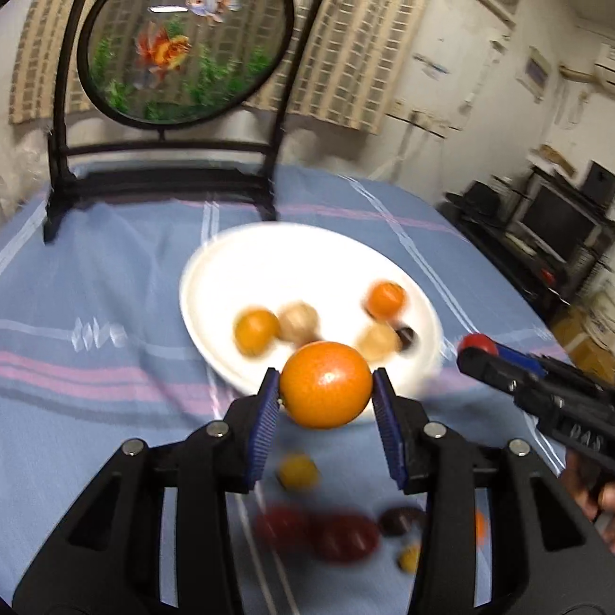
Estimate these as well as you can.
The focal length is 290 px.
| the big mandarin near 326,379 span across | 37 mm |
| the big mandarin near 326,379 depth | 105 mm |
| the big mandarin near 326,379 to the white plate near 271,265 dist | 239 mm |
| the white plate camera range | 326 mm |
